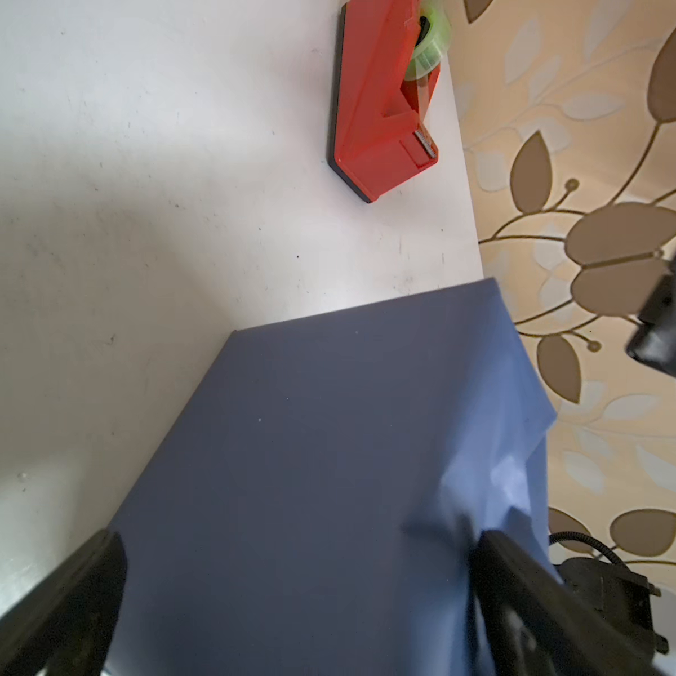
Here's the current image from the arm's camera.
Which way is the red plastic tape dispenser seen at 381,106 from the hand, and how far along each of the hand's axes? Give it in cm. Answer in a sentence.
It's 6.3 centimeters right, 10.6 centimeters up and 25.1 centimeters forward.
